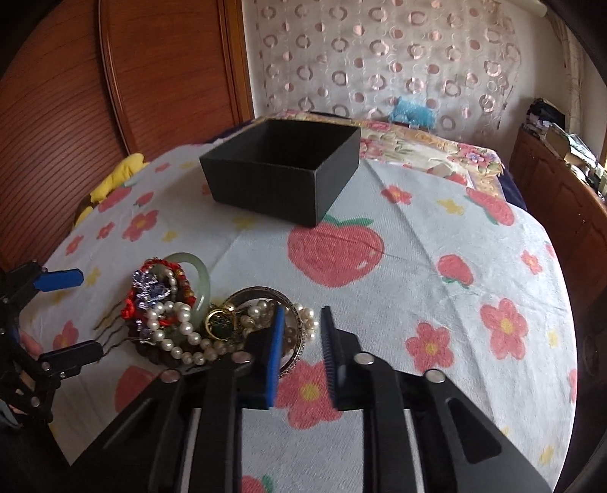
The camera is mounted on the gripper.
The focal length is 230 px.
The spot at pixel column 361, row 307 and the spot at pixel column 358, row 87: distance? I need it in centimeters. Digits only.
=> 204.1
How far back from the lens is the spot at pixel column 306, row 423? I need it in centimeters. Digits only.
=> 10.3
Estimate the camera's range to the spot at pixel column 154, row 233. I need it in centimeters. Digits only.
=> 21.9
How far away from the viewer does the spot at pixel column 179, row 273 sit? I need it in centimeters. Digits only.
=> 15.3
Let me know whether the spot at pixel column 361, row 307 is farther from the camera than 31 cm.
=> no
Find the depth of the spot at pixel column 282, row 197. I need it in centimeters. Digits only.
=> 19.1
